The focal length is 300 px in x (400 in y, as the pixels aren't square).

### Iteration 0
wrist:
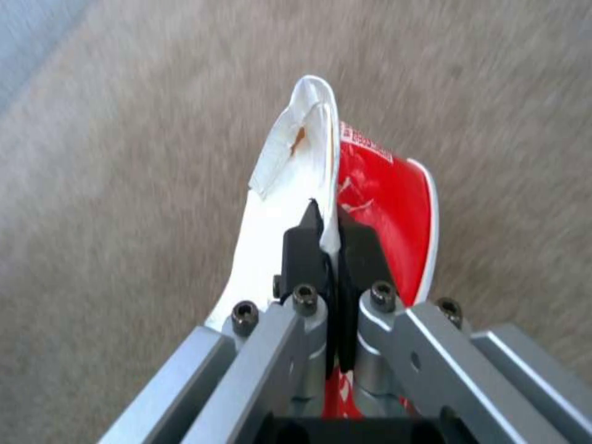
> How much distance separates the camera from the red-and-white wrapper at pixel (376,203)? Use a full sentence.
Seen from the camera, the red-and-white wrapper at pixel (376,203) lies at a depth of 14.6 cm.
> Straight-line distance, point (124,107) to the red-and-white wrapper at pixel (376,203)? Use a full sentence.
The vector from point (124,107) to the red-and-white wrapper at pixel (376,203) has a length of 31.1 cm.

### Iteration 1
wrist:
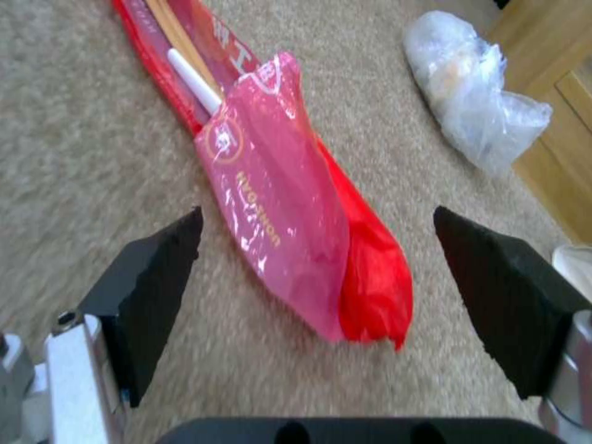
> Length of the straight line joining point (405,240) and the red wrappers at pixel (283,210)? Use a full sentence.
Point (405,240) and the red wrappers at pixel (283,210) sit about 12.3 cm from each other.

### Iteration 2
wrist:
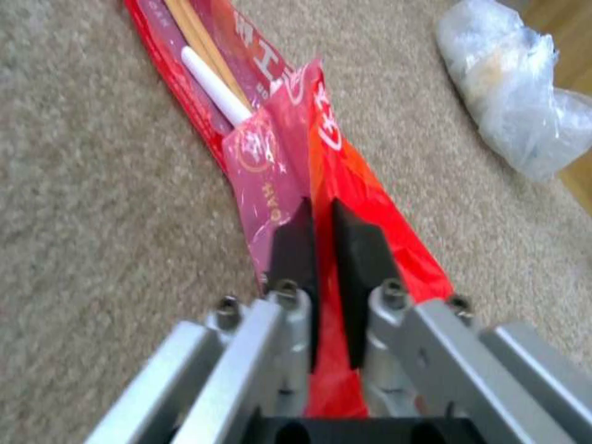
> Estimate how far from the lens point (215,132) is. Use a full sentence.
In camera coordinates, point (215,132) has a depth of 15.0 cm.
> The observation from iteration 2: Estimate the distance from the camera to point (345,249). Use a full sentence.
The distance from the camera to point (345,249) is 10.7 cm.
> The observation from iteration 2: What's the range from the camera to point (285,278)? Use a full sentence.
Looking through the camera, point (285,278) is about 9.3 cm away.
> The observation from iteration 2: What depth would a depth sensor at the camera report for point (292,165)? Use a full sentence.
The distance from the camera to point (292,165) comes out to 14.1 cm.
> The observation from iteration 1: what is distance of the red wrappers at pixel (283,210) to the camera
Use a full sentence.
The range from the camera to the red wrappers at pixel (283,210) is 14.8 cm.
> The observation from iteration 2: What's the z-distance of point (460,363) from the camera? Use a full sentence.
Looking through the camera, point (460,363) is about 6.2 cm away.
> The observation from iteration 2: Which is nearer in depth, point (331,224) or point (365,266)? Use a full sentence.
Of point (331,224) and point (365,266), the one in front from the camera's view is point (365,266).
